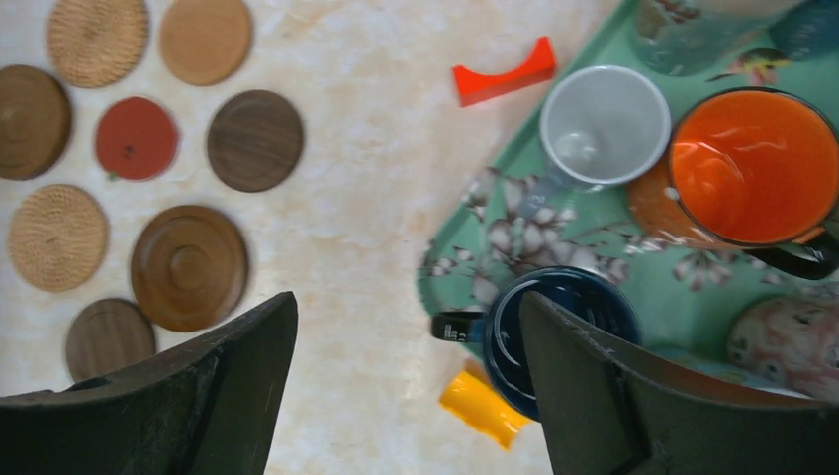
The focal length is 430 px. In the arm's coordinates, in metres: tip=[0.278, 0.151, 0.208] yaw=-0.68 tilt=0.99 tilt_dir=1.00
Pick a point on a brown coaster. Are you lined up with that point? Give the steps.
Brown coaster: pixel (254, 136)
Going straight down, the gripper lands at: (451, 294)
Gap right in the picture ≈ -0.168 m
Gap up in the picture ≈ 0.133 m
Picture right, in the arm's axes = (cos(yaw), sin(yaw)) = (cos(-0.68), sin(-0.68)) = (0.778, -0.629)
Picture up, in the arm's axes = (-sin(yaw), cos(yaw)) = (0.629, 0.778)
Move = gap right × picture right + gap up × picture up = -0.168 × (0.778, -0.629) + 0.133 × (0.629, 0.778) = (-0.047, 0.209) m
New position = tip + move = (0.278, 0.151) + (-0.047, 0.209) = (0.231, 0.360) m
Length of the move = √((-0.047)² + 0.209²) = 0.214 m
Lined up (within 0.02 m)? 0.214 ≥ 0.02, so no
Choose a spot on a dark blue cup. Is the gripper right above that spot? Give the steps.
Dark blue cup: pixel (575, 287)
Going straight down, the gripper lands at: (451, 294)
Gap right in the picture ≈ 0.083 m
Gap up in the picture ≈ 0.005 m
Picture right, in the arm's axes = (cos(yaw), sin(yaw)) = (cos(-0.68), sin(-0.68)) = (0.778, -0.629)
Picture up, in the arm's axes = (-sin(yaw), cos(yaw)) = (0.629, 0.778)
Move = gap right × picture right + gap up × picture up = 0.083 × (0.778, -0.629) + 0.005 × (0.629, 0.778) = (0.068, -0.048) m
New position = tip + move = (0.278, 0.151) + (0.068, -0.048) = (0.346, 0.103) m
Length of the move = √(0.068² + (-0.048)²) = 0.083 m
Lined up (within 0.02 m)? 0.083 ≥ 0.02, so no
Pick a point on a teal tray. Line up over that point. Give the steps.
Teal tray: pixel (689, 287)
Going straight down, the gripper lands at: (451, 294)
Gap right in the picture ≈ 0.174 m
Gap up in the picture ≈ 0.006 m
Picture right, in the arm's axes = (cos(yaw), sin(yaw)) = (cos(-0.68), sin(-0.68)) = (0.778, -0.629)
Picture up, in the arm's axes = (-sin(yaw), cos(yaw)) = (0.629, 0.778)
Move = gap right × picture right + gap up × picture up = 0.174 × (0.778, -0.629) + 0.006 × (0.629, 0.778) = (0.139, -0.105) m
New position = tip + move = (0.278, 0.151) + (0.139, -0.105) = (0.417, 0.046) m
Length of the move = √(0.139² + (-0.105)²) = 0.174 m
Lined up to begin with (within 0.02 m)? 0.174 ≥ 0.02, so no
